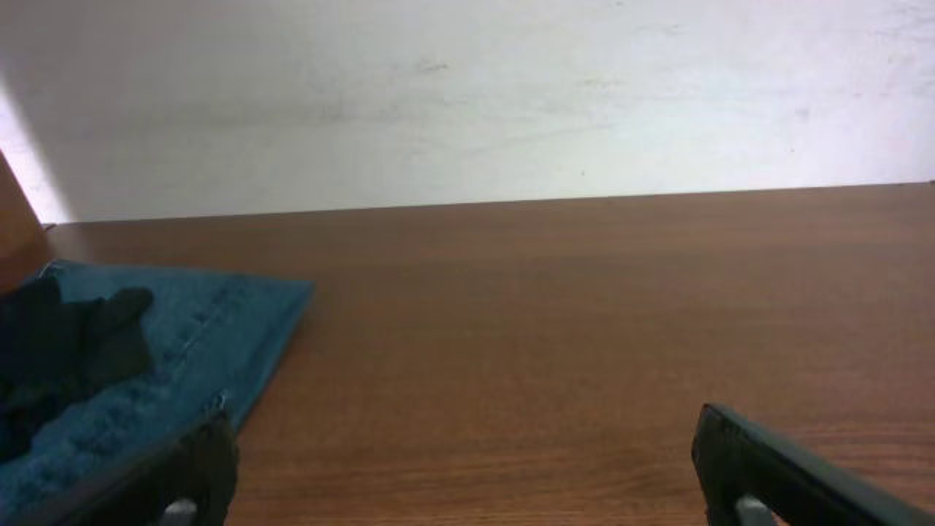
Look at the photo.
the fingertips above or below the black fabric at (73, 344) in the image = Below.
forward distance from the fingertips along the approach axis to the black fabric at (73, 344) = 17.9 centimetres.
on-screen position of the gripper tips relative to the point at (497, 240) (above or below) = Below.
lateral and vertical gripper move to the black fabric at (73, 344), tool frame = Left: 25.6 centimetres, down: 10.9 centimetres.
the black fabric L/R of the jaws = Left.
